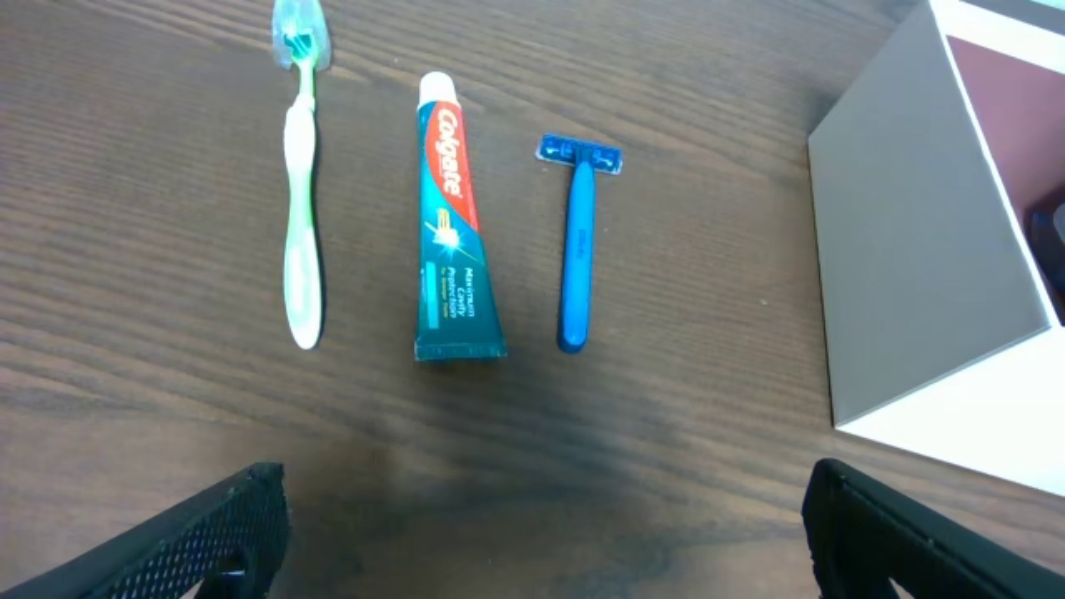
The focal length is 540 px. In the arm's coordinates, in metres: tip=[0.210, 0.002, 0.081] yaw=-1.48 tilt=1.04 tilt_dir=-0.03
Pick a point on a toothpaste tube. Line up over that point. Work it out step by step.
Toothpaste tube: pixel (460, 333)
Spot straight below the gripper: (469, 559)
Gap right in the picture ≈ -0.010 m
Gap up in the picture ≈ 0.076 m
Picture right, in the arm's axes = (cos(yaw), sin(yaw)) = (cos(-1.48), sin(-1.48)) = (0.091, -0.996)
Picture up, in the arm's axes = (-sin(yaw), cos(yaw)) = (0.996, 0.091)
Move = gap right · picture right + gap up · picture up = -0.010 · (0.091, -0.996) + 0.076 · (0.996, 0.091) = (0.075, 0.017) m
Goal = tip + move = (0.210, 0.002) + (0.075, 0.017) = (0.285, 0.019) m
Length of the move = √(0.075² + 0.017²) = 0.077 m
Lined up before moving (within 0.02 m)? 0.077 ≥ 0.02, so no
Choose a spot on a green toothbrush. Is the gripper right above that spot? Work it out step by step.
Green toothbrush: pixel (302, 34)
Spot straight below the gripper: (469, 559)
Gap right in the picture ≈ -0.100 m
Gap up in the picture ≈ 0.224 m
Picture right, in the arm's axes = (cos(yaw), sin(yaw)) = (cos(-1.48), sin(-1.48)) = (0.091, -0.996)
Picture up, in the arm's axes = (-sin(yaw), cos(yaw)) = (0.996, 0.091)
Move = gap right · picture right + gap up · picture up = -0.100 · (0.091, -0.996) + 0.224 · (0.996, 0.091) = (0.214, 0.120) m
Goal = tip + move = (0.210, 0.002) + (0.214, 0.120) = (0.424, 0.122) m
Length of the move = √(0.214² + 0.120²) = 0.245 m
Lined up (within 0.02 m)? 0.245 ≥ 0.02, so no
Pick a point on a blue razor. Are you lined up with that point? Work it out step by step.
Blue razor: pixel (589, 157)
Spot straight below the gripper: (469, 559)
Gap right in the picture ≈ 0.045 m
Gap up in the picture ≈ 0.182 m
Picture right, in the arm's axes = (cos(yaw), sin(yaw)) = (cos(-1.48), sin(-1.48)) = (0.091, -0.996)
Picture up, in the arm's axes = (-sin(yaw), cos(yaw)) = (0.996, 0.091)
Move = gap right · picture right + gap up · picture up = 0.045 · (0.091, -0.996) + 0.182 · (0.996, 0.091) = (0.185, -0.028) m
Goal = tip + move = (0.210, 0.002) + (0.185, -0.028) = (0.395, -0.026) m
Length of the move = √(0.185² + (-0.028)²) = 0.187 m
Lined up (within 0.02 m)? 0.187 ≥ 0.02, so no
